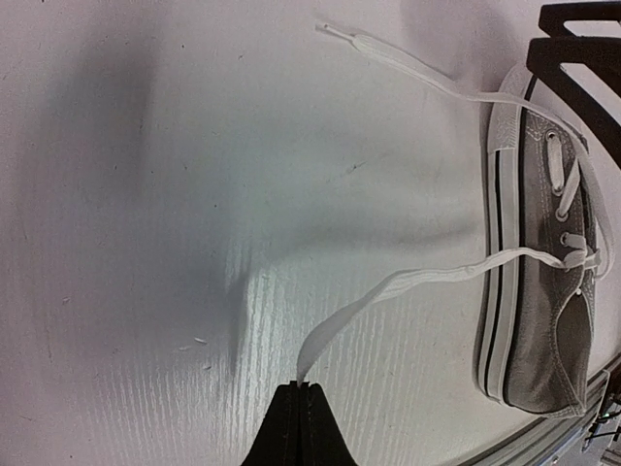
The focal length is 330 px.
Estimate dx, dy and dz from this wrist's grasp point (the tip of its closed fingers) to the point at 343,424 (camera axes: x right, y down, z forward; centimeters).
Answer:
(2.2, 5.5, 6.3)

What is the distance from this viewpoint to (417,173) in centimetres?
16.7

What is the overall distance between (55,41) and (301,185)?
0.132 m

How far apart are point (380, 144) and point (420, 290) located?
8.1 centimetres

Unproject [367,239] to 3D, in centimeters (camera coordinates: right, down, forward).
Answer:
(3.1, 0.6, 15.7)

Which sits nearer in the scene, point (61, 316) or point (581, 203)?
point (61, 316)

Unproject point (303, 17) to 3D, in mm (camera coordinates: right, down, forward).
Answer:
(1, -103, 142)

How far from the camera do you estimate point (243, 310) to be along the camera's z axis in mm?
136

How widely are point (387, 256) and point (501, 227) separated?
0.274ft

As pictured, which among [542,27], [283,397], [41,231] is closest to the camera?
[283,397]

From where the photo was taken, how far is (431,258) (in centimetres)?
17.3

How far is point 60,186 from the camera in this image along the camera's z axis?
4.21 inches

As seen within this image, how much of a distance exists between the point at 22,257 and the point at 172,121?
0.085 m

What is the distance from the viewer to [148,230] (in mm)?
121

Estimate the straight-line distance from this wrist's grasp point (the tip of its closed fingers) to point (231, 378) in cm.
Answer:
5.4

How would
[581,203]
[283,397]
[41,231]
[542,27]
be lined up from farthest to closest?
1. [581,203]
2. [542,27]
3. [41,231]
4. [283,397]

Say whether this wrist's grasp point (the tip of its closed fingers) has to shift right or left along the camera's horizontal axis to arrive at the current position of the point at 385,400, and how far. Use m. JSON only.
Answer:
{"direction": "right", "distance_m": 0.047}

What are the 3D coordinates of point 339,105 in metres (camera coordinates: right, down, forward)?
(0.018, -0.058, 0.150)

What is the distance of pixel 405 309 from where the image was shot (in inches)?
6.58

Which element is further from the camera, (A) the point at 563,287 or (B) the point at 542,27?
(A) the point at 563,287

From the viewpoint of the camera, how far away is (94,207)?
113 millimetres

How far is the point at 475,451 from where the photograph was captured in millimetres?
207

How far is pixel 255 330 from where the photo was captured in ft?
0.453

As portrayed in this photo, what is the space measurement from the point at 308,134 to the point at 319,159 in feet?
0.041

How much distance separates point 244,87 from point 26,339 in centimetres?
14.5

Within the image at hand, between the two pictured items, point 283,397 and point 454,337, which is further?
point 454,337

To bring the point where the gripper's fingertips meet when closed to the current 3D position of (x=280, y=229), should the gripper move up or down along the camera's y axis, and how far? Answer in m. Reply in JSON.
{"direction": "up", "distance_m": 0.051}
